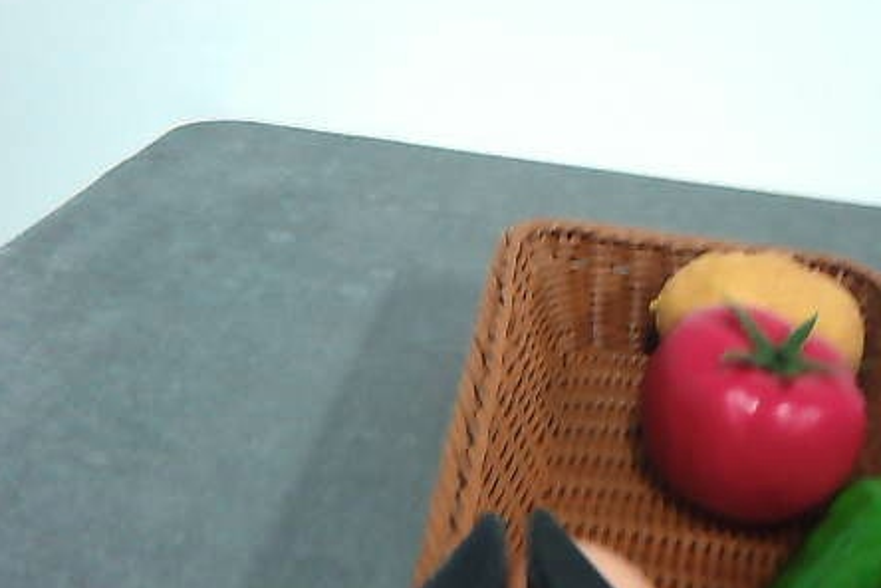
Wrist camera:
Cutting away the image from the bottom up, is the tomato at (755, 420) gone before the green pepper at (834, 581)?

No.

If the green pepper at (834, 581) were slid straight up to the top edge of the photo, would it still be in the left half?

No.

